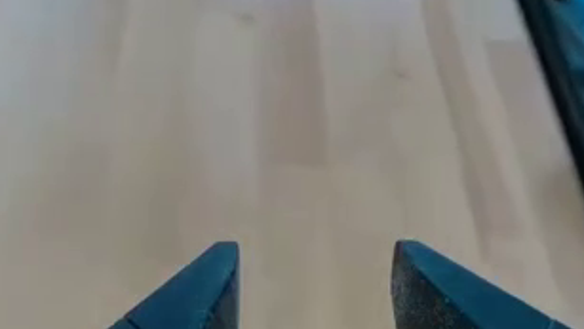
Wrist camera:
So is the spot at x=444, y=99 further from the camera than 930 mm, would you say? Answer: no
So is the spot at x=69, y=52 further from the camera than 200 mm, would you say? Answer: yes
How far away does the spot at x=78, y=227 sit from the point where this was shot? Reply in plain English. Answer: Roughly 343 mm from the viewpoint.
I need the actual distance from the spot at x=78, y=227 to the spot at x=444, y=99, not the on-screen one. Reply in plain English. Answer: The distance is about 277 mm.
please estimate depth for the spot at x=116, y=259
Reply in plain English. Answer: I'd say 338 mm.
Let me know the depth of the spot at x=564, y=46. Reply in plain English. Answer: 532 mm, roughly.
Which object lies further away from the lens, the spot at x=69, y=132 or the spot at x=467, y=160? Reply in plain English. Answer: The spot at x=467, y=160 lies farther out.
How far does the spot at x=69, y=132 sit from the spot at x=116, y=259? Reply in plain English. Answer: Around 91 mm.
